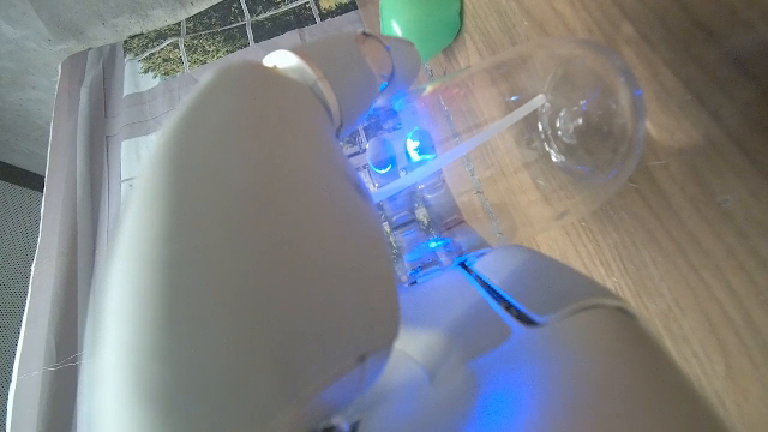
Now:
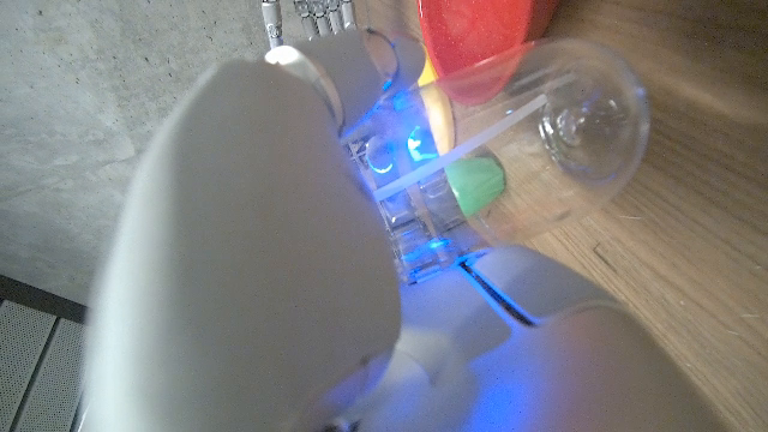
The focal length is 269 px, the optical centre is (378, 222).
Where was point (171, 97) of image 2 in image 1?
out of view
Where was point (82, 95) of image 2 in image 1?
out of view
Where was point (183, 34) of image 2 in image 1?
out of view
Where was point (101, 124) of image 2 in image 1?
out of view
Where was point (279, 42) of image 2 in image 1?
out of view
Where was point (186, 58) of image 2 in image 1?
out of view
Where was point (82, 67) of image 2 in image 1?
out of view
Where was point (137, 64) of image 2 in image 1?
out of view
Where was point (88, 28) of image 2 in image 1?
out of view
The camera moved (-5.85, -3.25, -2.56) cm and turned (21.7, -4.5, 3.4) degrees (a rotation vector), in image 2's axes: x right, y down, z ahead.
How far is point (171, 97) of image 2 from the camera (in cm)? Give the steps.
Same point in image 1: out of view, so can't triangulate
Depth ≈ 83.9 cm
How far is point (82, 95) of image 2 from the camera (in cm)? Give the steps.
Same point in image 1: out of view, so can't triangulate
Depth ≈ 77.3 cm
